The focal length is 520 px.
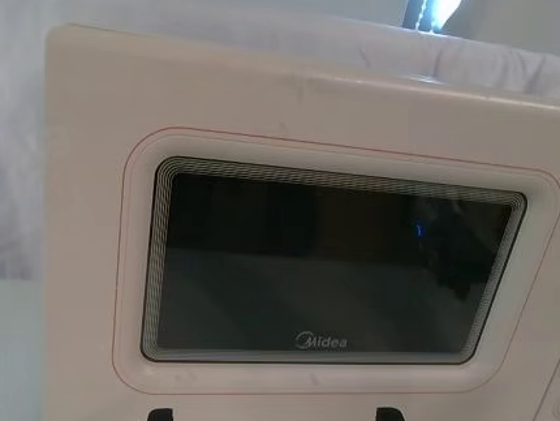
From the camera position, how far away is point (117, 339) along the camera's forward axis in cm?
28.5

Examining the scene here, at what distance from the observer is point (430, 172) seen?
0.30m

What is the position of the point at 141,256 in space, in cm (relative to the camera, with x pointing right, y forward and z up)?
(-7.5, 27.3, -2.5)

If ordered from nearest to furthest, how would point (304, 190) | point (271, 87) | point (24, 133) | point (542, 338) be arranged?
point (271, 87) < point (304, 190) < point (542, 338) < point (24, 133)

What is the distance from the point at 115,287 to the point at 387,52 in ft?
1.53

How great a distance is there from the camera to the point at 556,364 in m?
0.38

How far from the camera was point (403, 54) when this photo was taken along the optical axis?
2.061 feet

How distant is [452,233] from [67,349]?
239mm

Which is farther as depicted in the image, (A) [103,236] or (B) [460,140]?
(B) [460,140]

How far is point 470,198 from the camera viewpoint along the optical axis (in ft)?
1.04

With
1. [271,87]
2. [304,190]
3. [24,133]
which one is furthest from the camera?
[24,133]

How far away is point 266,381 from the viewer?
0.32m

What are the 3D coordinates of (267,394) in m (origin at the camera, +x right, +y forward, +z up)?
(-0.008, 0.323, -0.117)

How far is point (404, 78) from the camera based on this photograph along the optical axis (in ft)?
0.92

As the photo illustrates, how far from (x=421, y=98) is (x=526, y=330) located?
18.8cm

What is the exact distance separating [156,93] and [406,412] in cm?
27.2

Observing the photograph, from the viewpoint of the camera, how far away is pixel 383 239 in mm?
313

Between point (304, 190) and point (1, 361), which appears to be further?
point (1, 361)

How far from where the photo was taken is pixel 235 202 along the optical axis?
0.919 ft

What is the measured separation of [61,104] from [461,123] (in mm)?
207

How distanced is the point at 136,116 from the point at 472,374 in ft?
0.94

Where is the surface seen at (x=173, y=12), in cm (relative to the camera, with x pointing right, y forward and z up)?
(-11.2, 54.9, 20.7)
